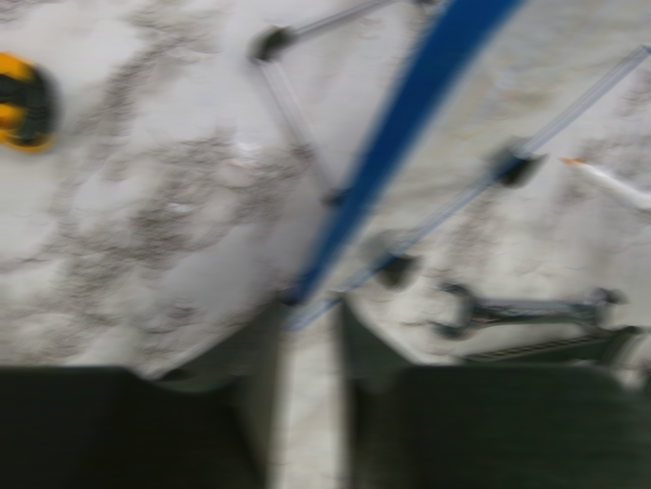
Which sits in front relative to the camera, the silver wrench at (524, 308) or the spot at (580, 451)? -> The spot at (580, 451).
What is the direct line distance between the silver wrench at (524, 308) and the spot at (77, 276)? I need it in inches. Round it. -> Around 12in.
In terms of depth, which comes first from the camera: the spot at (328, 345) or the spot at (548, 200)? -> The spot at (328, 345).
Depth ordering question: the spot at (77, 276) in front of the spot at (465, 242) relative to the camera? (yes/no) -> Yes.
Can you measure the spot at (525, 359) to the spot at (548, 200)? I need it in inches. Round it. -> Around 6in.
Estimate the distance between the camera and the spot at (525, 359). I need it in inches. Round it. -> Around 12in.
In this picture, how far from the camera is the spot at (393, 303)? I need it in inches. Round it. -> Around 11in.
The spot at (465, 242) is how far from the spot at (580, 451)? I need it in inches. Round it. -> Around 11in.
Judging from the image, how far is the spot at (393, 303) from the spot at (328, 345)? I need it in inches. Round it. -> Around 2in.
